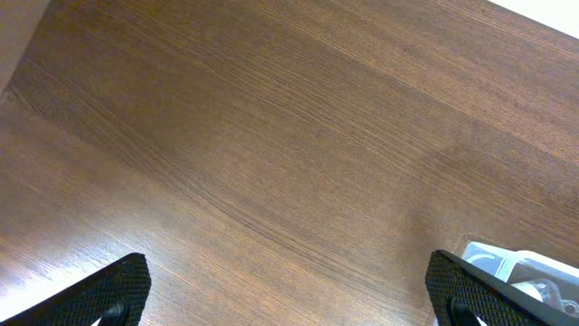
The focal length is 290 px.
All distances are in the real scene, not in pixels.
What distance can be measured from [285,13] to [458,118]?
275mm

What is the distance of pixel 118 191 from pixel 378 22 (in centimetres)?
43.7

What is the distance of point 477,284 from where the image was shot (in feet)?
0.23

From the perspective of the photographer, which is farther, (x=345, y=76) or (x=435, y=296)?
(x=345, y=76)

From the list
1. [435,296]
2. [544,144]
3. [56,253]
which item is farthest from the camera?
[56,253]

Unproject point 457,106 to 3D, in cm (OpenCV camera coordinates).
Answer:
(22.0, -7.6, 38.5)

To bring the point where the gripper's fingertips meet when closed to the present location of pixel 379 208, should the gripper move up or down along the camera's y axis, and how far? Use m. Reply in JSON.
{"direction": "down", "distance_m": 0.025}

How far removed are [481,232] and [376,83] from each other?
9.27 inches

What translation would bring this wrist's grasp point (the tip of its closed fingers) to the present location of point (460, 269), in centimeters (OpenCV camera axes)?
(4.7, -0.5, -1.7)

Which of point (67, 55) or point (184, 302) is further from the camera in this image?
point (67, 55)

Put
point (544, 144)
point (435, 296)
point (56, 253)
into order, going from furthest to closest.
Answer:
1. point (56, 253)
2. point (544, 144)
3. point (435, 296)

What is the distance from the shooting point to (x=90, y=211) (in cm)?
42.2

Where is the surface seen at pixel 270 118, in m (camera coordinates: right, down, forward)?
(-0.027, -0.063, 0.406)

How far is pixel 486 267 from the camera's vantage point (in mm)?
371

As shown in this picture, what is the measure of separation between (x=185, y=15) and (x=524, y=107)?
1.579ft

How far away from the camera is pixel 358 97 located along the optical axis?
1.302 feet

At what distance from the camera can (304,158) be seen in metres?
0.40

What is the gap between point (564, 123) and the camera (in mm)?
372

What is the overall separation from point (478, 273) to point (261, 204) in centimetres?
33.9

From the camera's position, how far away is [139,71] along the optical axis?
0.43m

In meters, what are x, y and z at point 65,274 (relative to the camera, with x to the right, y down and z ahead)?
(-0.326, 0.160, 0.420)

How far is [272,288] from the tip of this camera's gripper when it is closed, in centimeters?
32.8

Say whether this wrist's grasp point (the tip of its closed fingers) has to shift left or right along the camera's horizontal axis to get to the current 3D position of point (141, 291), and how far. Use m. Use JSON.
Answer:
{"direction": "left", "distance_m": 0.046}

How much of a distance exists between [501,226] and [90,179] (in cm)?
56.6

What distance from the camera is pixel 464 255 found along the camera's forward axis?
14.73 inches

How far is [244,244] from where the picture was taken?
400 mm
